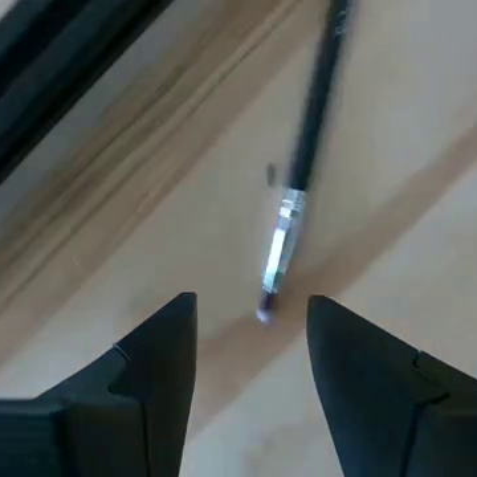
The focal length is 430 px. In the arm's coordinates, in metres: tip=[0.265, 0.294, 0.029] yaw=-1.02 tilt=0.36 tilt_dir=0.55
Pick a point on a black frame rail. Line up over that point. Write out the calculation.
Black frame rail: pixel (57, 40)
Where the gripper would land: (255, 306)
Error right in the image ≈ -0.053 m
Error up in the image ≈ 0.072 m
Image right, in the arm's axes = (cos(yaw), sin(yaw)) = (cos(-1.02), sin(-1.02)) = (0.523, -0.852)
Image up, in the arm's axes = (-sin(yaw), cos(yaw)) = (0.852, 0.523)
Move = error right × image right + error up × image up = -0.053 × (0.523, -0.852) + 0.072 × (0.852, 0.523) = (0.034, 0.083) m
New position = tip + move = (0.265, 0.294) + (0.034, 0.083) = (0.299, 0.377) m
Distance to move = √(0.034² + 0.083²) = 0.090 m
Lined up already (within 0.02 m)? 0.090 ≥ 0.02, so no
